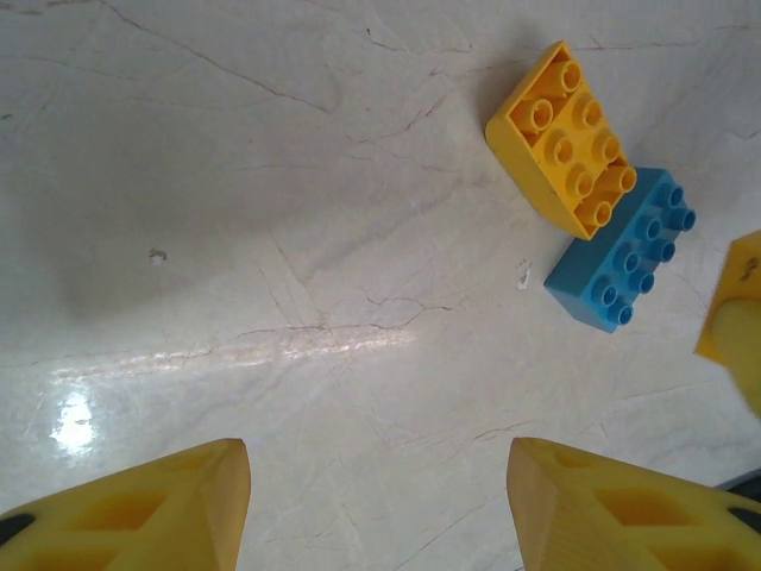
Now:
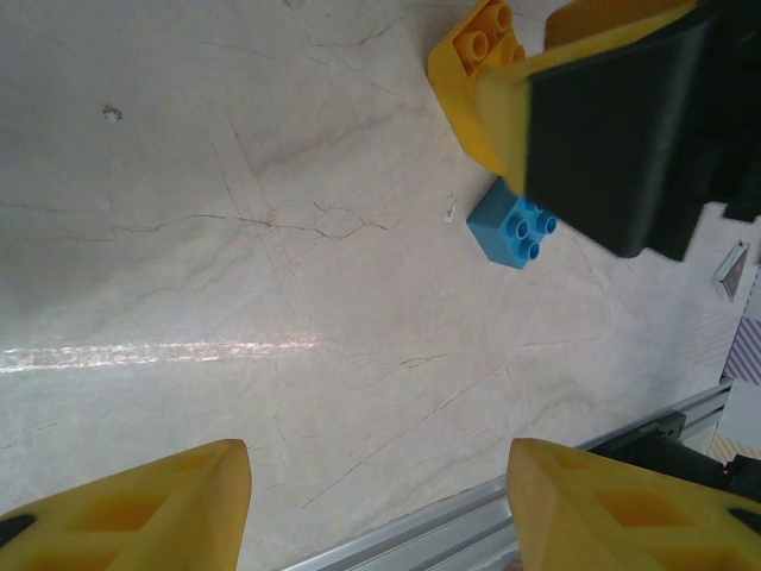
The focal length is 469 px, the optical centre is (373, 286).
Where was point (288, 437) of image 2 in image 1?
[358, 521]
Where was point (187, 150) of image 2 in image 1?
[232, 274]
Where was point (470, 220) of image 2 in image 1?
[548, 284]
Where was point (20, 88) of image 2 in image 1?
[74, 253]
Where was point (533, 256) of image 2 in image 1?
[624, 320]
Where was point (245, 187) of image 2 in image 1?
[294, 297]
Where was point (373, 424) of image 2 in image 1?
[449, 498]
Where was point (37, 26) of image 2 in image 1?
[83, 195]
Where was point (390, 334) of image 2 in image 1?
[462, 411]
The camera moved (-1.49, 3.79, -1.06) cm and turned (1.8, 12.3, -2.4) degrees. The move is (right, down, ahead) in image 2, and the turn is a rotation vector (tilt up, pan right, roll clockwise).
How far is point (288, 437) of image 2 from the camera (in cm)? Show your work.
In image 1: (358, 521)
Lens distortion: small
Without the rotation = (358, 521) rotated by (-1.8, -12.3, 2.4) degrees = (243, 545)
Parallax in y = 545 - 437 = 108 px
Pixels from centre = 545 - 286 = 259 px
Depth = (focal length * move down - pixels from centre * move ahead) / parallax = (469 * 3.79 - 259 * (-1.06)) / 108 = (1777.51 - (-274.54)) / 108 = 2052.05 / 108 = 19.0 cm
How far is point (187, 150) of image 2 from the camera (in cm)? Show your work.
In image 1: (232, 274)
Lens distortion: small
Without the rotation = (232, 274) rotated by (-1.8, -12.3, 2.4) degrees = (113, 280)
Parallax in y = 280 - 150 = 130 px
Pixels from centre = 280 - 286 = -6 px
Depth = (focal length * move down - pixels from centre * move ahead) / parallax = (469 * 3.79 - (-6) * (-1.06)) / 130 = (1777.51 - 6.36) / 130 = 1771.15 / 130 = 13.6 cm
